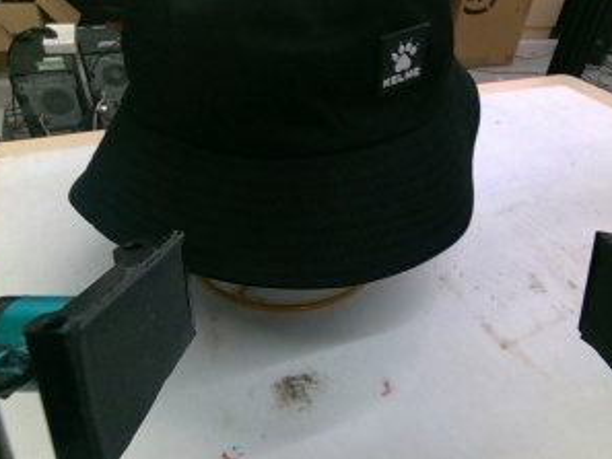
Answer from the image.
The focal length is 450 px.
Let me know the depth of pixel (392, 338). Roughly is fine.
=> around 301 mm
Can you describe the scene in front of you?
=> A black bucket hat with a paw-print logo patch sits above a white tabletop, with a thin orange-brown ring showing beneath its brim. The tabletop has dark smudges and small coloured marks, and my black gripper fingers show at the left and right edges. Electronic equipment and cardboard boxes are visible in the background.
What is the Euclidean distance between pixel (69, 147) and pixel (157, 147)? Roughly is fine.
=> around 315 mm
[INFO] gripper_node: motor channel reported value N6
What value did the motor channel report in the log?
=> N6
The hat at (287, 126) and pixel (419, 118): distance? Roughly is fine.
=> around 76 mm
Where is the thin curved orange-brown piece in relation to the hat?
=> It is under the brim of the hat.
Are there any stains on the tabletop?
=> Yes, there are dark smudges on the white surface.
